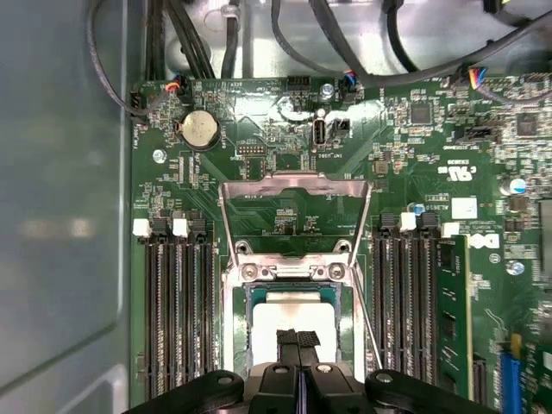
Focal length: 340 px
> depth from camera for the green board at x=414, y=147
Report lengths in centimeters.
Approximately 19 centimeters
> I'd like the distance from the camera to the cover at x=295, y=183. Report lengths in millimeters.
Approximately 134 millimeters
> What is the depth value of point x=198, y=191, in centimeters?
Approximately 19 centimeters
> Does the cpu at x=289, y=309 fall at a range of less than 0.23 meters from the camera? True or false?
True
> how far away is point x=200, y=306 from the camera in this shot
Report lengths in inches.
Approximately 7 inches
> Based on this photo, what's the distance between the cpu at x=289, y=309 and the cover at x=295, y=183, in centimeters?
Approximately 8 centimeters
